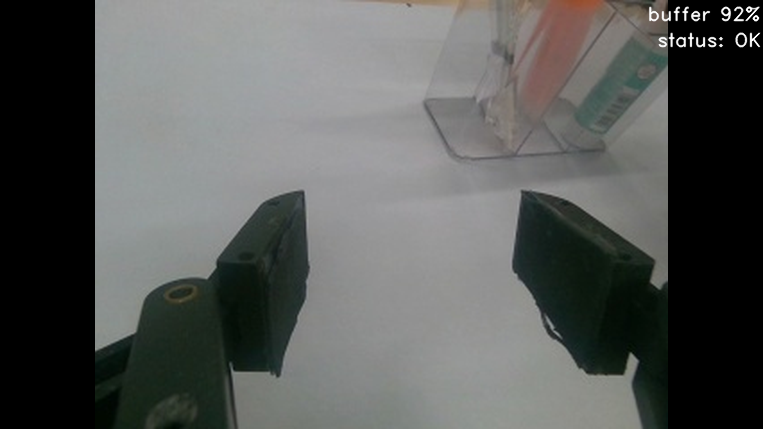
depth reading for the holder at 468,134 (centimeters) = 25.0
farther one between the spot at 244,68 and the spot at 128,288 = spot at 244,68
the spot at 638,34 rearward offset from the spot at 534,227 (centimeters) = 9.3
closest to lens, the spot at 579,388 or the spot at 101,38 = spot at 579,388
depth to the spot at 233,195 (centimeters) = 18.6
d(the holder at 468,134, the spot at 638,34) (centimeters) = 9.9
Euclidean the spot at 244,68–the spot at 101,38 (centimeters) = 8.7
